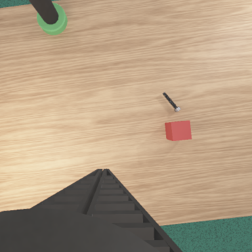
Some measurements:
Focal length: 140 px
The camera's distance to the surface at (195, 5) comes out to 45.9cm.
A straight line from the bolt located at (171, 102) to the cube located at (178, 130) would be 9.5cm long.
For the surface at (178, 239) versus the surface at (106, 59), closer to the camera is the surface at (106, 59).
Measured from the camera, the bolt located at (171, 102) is 44.5cm away.
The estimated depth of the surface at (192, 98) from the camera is 46.2cm.
